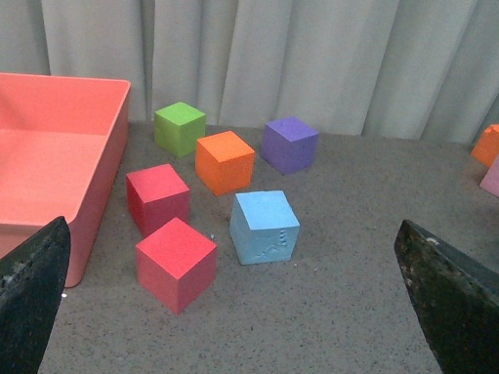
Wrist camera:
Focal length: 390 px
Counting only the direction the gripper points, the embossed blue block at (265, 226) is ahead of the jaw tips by 10 in.
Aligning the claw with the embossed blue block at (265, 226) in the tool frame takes 3 in to the right and 8 in down.
